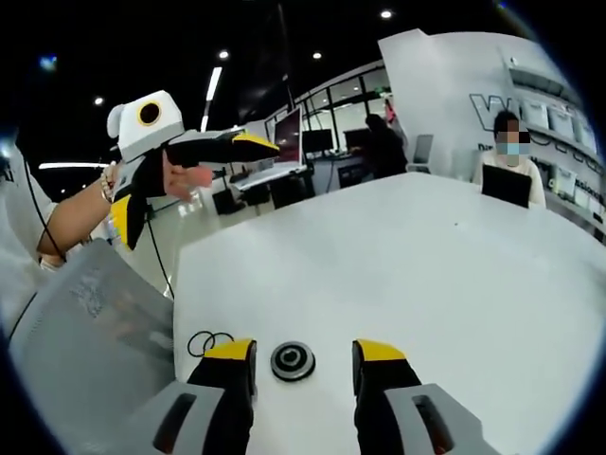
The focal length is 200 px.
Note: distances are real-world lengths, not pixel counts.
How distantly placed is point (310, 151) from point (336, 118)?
1597 mm

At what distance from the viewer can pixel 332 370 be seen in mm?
166

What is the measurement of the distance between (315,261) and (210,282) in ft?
0.654

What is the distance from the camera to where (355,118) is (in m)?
3.140

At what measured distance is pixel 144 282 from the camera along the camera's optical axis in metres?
0.271

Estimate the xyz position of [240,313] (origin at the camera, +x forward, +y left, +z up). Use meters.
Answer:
(0.260, 0.089, -0.098)

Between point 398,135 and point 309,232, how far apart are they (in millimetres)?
2188

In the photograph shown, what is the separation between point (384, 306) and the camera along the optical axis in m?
0.227

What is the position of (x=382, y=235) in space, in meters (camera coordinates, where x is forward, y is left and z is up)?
(0.387, -0.158, 0.016)

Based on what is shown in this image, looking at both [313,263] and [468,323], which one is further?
[313,263]

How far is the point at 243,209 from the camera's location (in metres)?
3.680

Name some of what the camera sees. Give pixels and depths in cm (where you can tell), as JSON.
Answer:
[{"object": "wheel", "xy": [293, 359], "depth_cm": 16.5}, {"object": "rings", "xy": [208, 341]}]

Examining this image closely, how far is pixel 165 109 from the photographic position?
5.29 inches

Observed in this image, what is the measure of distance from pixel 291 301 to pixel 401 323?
0.482 ft

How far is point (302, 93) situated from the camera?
137.98 inches

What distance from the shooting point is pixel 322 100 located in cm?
342.0

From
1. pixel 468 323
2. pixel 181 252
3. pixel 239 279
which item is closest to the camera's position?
pixel 468 323

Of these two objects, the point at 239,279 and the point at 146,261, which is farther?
the point at 146,261
